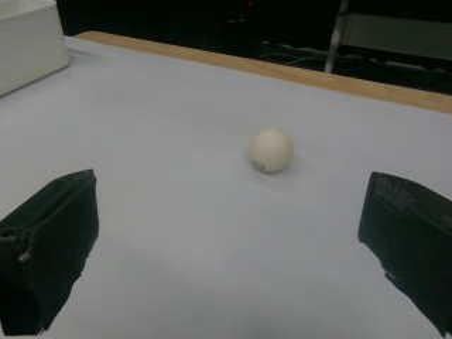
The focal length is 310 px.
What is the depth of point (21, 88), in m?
0.449
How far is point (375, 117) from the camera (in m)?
0.359
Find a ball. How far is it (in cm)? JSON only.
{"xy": [273, 150], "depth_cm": 27.0}
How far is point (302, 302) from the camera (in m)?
0.197
